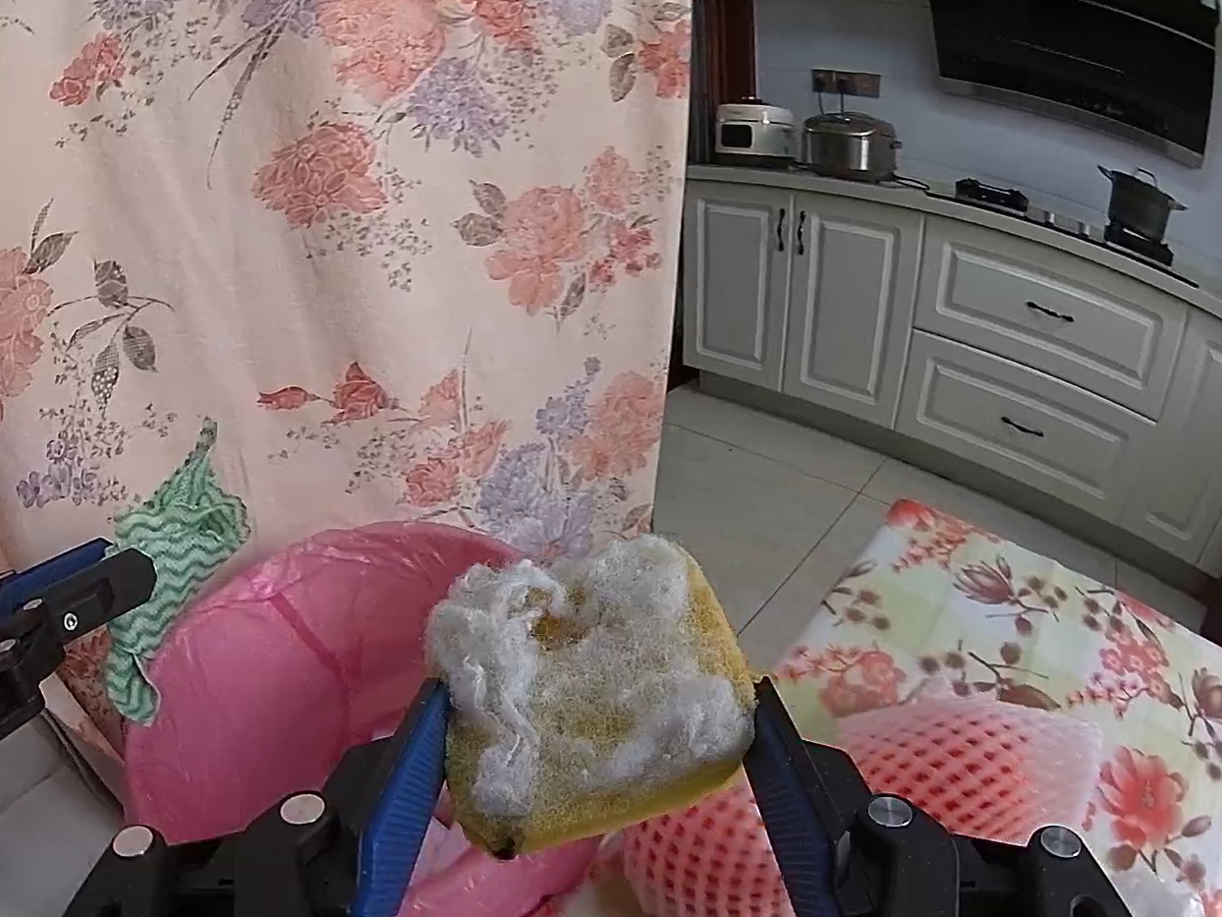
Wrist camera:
> State whether the worn yellow sponge lies to the right or left of the pink bag @ (294,664) as seen in the image.
Right
> Which way does the worn yellow sponge need to move relative to the camera to reach the pink bag @ (294,664), farther or closer?
Farther
> I need to know whether the worn yellow sponge is too wide for fingers that open to 30 mm. Is it? True or false?
True
